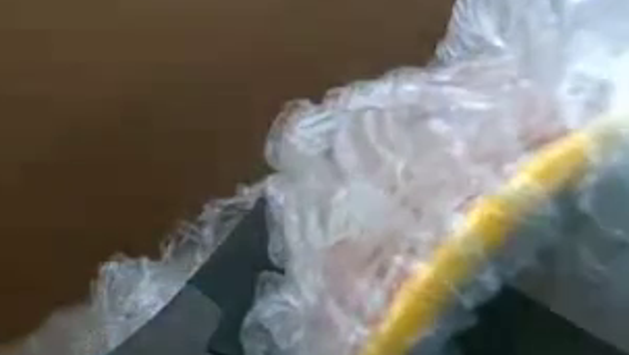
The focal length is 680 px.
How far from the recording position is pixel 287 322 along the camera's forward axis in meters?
0.073

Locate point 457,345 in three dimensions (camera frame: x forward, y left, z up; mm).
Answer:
(67, -13, -16)

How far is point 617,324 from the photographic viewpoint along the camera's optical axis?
0.353ft

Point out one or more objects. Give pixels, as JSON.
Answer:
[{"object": "bubble-wrapped mug", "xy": [625, 125]}]

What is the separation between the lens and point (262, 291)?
0.241 feet

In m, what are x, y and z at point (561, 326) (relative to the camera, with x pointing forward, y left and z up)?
(0.069, -0.024, -0.014)

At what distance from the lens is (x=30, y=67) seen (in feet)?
0.623

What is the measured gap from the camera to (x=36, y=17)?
18.0 centimetres

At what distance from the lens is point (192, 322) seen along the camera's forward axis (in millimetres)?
66

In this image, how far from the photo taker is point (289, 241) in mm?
84

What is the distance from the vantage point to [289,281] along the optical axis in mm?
77
